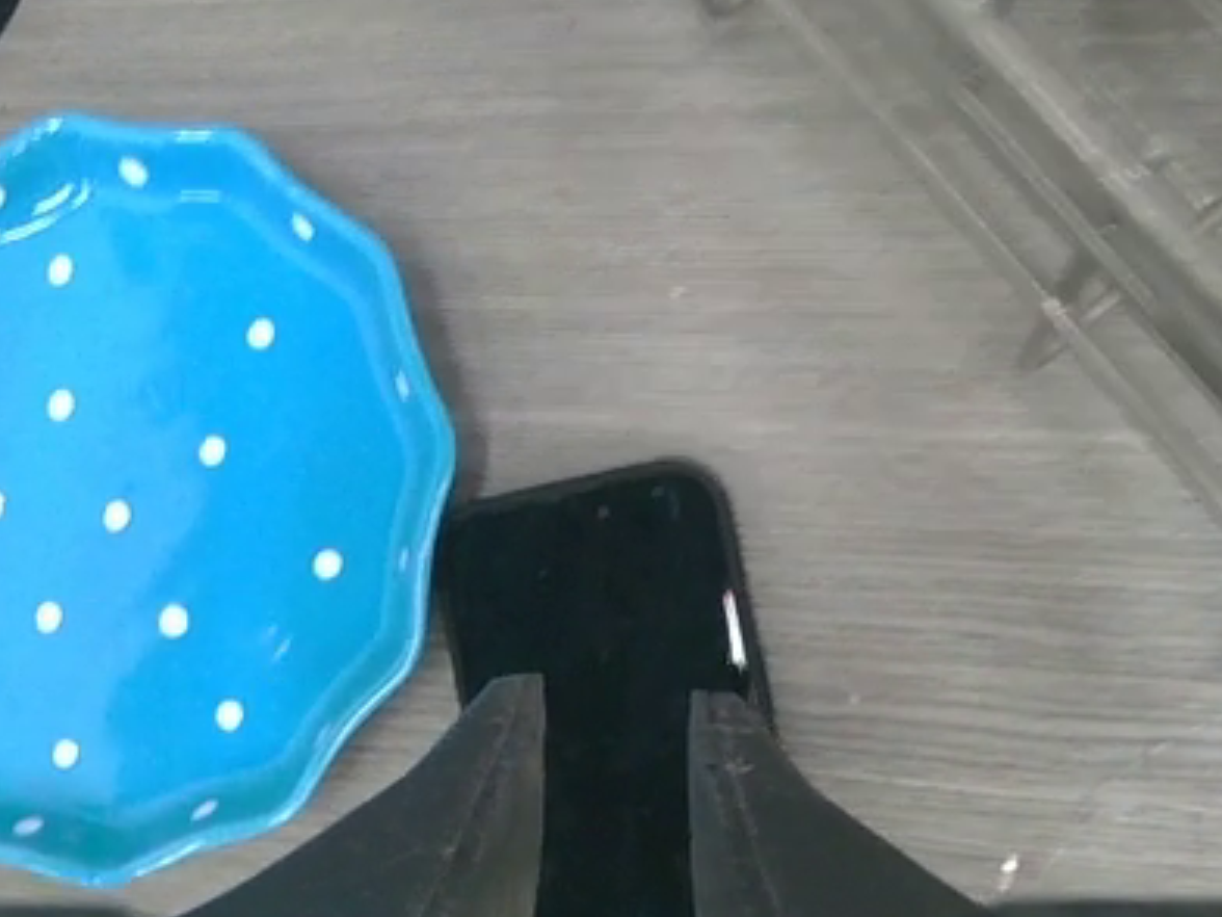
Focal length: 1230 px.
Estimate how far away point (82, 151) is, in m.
0.32
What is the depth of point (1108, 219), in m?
0.15
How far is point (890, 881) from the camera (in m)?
0.09
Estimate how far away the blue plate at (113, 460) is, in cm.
31.4
